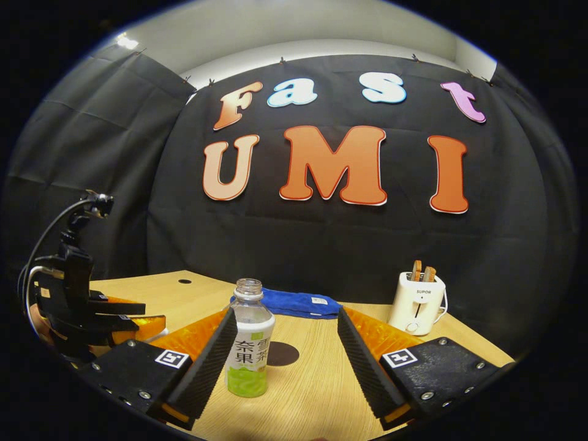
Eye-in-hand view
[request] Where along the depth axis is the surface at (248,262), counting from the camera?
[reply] Around 64.4 cm
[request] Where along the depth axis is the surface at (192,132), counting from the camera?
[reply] Around 76.3 cm
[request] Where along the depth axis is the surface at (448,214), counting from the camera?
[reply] Around 44.4 cm
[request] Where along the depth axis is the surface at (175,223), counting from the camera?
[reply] Around 72.9 cm
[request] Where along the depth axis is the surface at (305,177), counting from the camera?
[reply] Around 58.8 cm
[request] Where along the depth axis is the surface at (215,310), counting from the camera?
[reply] Around 44.6 cm
